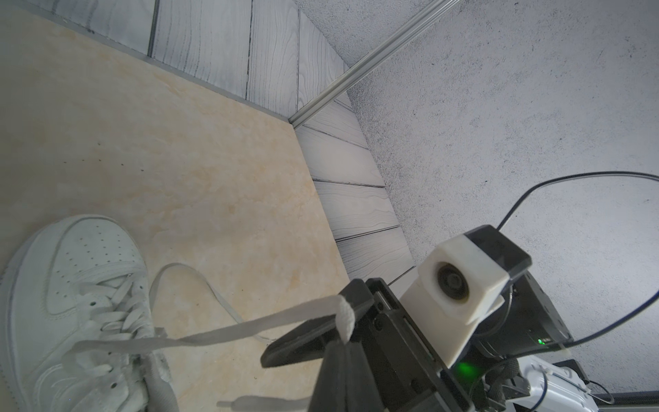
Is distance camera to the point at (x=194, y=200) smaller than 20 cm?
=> No.
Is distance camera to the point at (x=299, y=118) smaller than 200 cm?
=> Yes.
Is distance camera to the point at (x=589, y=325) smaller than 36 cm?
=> No.
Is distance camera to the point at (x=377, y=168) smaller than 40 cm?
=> No.
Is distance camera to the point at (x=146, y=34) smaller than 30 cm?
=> No.
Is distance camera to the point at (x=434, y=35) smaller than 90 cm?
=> Yes.
